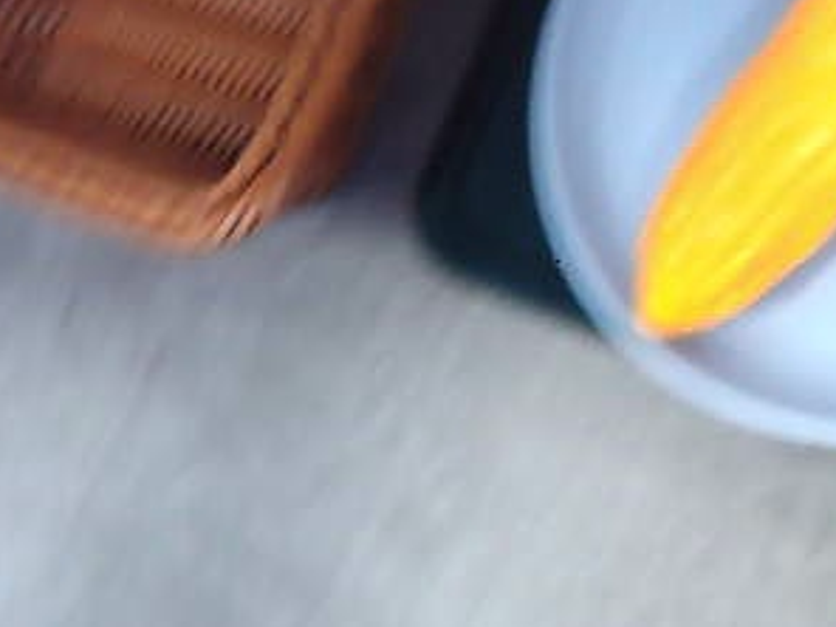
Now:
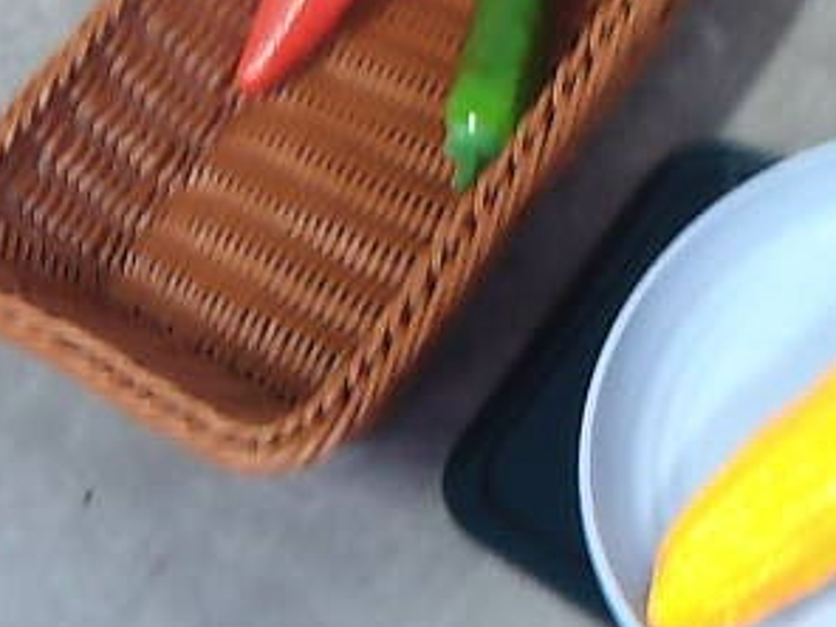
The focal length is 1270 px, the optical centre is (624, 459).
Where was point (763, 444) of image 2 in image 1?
[732, 102]
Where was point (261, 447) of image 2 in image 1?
[207, 210]
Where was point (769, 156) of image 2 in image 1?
out of view
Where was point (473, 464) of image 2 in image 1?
[441, 195]
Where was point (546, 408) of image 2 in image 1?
[507, 120]
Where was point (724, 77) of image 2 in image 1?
out of view
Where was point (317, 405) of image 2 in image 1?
[253, 153]
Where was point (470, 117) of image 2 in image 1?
out of view
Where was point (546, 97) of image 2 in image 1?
out of view
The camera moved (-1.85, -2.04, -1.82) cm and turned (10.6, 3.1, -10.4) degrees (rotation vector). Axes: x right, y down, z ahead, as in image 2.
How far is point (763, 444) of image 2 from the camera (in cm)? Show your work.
Match in image 1: (732, 102)
Lens distortion: small
With the camera's turn undone = (732, 102) rotated by (-10.6, -3.1, 10.4) degrees = (700, 363)
Shift in y = 363 − 444 = -81 px
Pixels from centre = 363 − 459 = -96 px
Depth = (focal length × move down − pixels from centre × move ahead) / shift = (1270 × (-2.04) − (-96) × (-1.82)) / (-81) = (-2590.8 − 174.72) / (-81) = -2765.52 / (-81) = 34.1 cm
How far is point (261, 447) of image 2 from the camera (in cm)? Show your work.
Match in image 1: (207, 210)
Lens distortion: small
With the camera's turn undone = (207, 210) rotated by (-10.6, -3.1, 10.4) degrees = (172, 368)
Shift in x = 172 − 261 = -89 px
Pixels from centre = 172 − 624 = -452 px
Depth = (focal length × move right − pixels from centre × move ahead) / shift = (1270 × (-1.85) − (-452) × (-1.82)) / (-89) = (-2349.5 − 822.64) / (-89) = -3172.14 / (-89) = 35.6 cm
